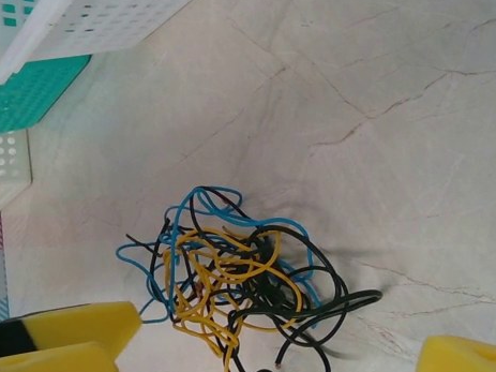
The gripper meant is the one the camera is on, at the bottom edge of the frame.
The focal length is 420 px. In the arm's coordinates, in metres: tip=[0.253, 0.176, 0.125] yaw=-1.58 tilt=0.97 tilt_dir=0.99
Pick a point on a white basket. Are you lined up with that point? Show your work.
White basket: pixel (44, 11)
Going straight down, the gripper lands at: (434, 287)
Gap right in the image ≈ -0.126 m
Gap up in the image ≈ 0.126 m
Image right, in the arm's axes = (cos(yaw), sin(yaw)) = (cos(-1.58), sin(-1.58)) = (-0.009, -1.000)
Image up, in the arm's axes = (-sin(yaw), cos(yaw)) = (1.000, -0.009)
Move = gap right · image right + gap up · image up = -0.126 · (-0.009, -1.000) + 0.126 · (1.000, -0.009) = (0.127, 0.125) m
Goal = tip + move = (0.253, 0.176) + (0.127, 0.125) = (0.380, 0.301) m
Distance to move = √(0.127² + 0.125²) = 0.178 m
Lined up (within 0.02 m)? 0.178 ≥ 0.02, so no
